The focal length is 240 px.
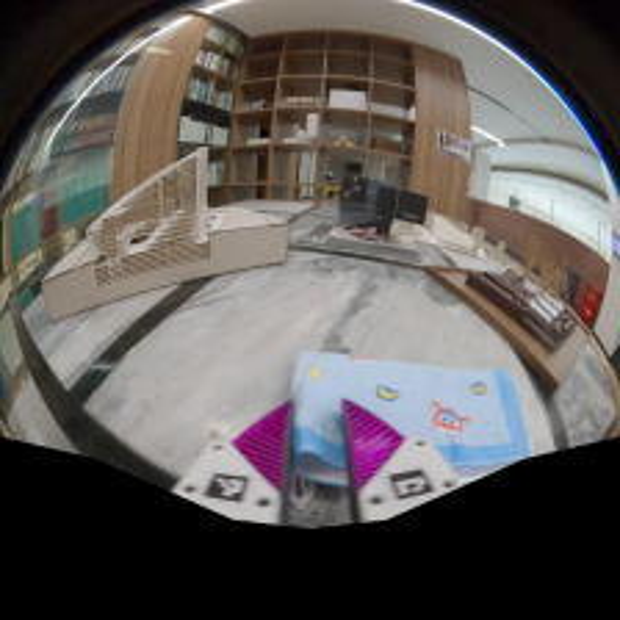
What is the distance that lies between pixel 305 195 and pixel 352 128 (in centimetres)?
191.6

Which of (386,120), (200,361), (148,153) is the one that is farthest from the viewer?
(386,120)

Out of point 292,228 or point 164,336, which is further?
point 292,228

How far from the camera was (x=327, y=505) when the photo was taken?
125 mm

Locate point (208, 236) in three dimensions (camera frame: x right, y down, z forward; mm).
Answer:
(-184, -132, 398)

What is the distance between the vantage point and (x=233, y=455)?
90 mm

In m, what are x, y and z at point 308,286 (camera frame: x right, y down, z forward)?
(-0.003, -0.040, 0.426)

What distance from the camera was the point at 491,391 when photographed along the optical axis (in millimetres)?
194

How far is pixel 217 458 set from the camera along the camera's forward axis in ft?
0.28

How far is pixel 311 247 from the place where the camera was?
0.62 meters

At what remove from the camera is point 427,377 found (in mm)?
212

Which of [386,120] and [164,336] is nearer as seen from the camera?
[164,336]

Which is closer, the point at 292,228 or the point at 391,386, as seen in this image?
the point at 391,386

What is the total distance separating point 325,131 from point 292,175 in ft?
2.66

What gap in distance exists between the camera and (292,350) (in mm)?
275

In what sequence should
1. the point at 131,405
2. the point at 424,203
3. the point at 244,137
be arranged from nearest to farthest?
the point at 131,405
the point at 424,203
the point at 244,137

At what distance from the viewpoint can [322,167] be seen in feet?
9.22

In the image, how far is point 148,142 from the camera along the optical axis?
115.6 cm

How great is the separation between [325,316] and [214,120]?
9.900 feet

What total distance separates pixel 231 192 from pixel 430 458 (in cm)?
326.9

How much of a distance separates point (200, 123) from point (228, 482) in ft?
9.07

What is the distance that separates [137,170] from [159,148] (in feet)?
1.00

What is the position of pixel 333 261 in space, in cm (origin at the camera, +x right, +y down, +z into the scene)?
(5.3, -11.1, 55.2)
